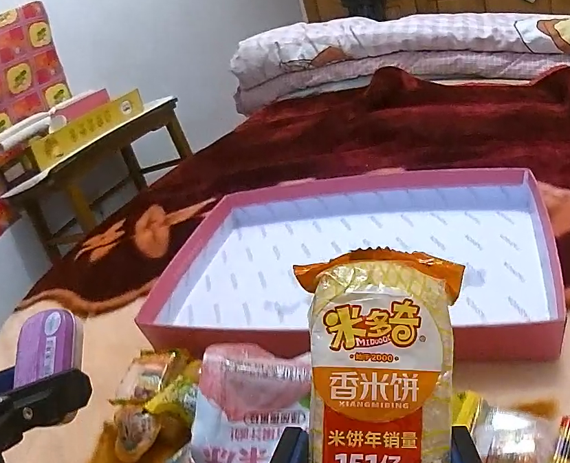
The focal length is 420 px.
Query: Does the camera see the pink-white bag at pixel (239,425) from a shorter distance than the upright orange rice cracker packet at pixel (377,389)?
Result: no
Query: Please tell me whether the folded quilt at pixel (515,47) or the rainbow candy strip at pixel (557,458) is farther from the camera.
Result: folded quilt
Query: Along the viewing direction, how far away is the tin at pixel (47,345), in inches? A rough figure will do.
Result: 7
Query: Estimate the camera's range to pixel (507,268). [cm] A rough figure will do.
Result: 25
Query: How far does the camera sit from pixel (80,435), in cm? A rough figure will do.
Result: 26
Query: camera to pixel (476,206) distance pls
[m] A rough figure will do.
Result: 0.32
